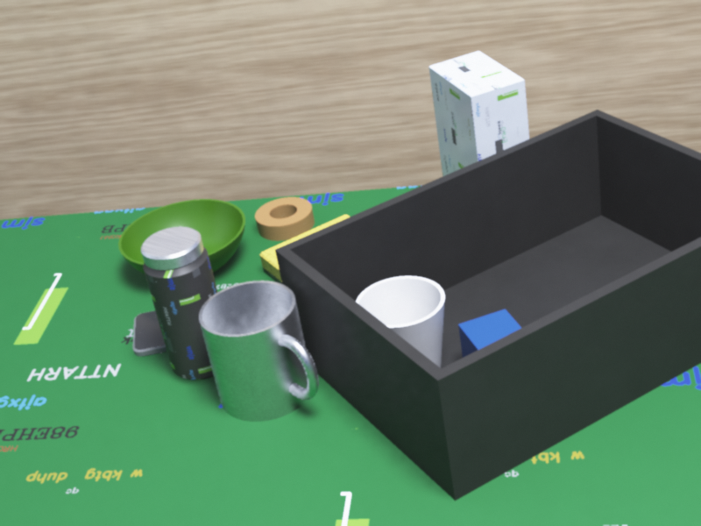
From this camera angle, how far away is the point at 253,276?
128.5cm

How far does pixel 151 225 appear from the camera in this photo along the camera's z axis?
134.9 cm

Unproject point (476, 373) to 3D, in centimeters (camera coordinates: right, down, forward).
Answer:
(9.5, 8.3, 90.4)

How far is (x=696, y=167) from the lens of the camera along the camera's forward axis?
1116mm

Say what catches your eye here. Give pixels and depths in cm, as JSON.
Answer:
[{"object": "jar", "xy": [180, 296], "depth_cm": 108.3}]

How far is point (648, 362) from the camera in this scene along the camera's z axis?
39.70 inches

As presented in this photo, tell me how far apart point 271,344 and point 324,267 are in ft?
0.36

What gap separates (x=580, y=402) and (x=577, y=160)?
13.07 inches

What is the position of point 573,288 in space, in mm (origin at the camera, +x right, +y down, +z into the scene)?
(217, 25, 1168)

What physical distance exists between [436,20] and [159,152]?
0.47 meters

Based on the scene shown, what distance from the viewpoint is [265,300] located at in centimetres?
110.2

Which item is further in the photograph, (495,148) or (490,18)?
(490,18)

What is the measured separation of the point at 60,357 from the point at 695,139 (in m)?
0.96

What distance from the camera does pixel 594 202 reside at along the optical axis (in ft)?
4.15

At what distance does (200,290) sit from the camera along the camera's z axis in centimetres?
108.9

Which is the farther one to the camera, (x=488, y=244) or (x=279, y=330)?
(x=488, y=244)

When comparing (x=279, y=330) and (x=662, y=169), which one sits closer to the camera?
(x=279, y=330)

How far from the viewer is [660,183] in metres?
1.17
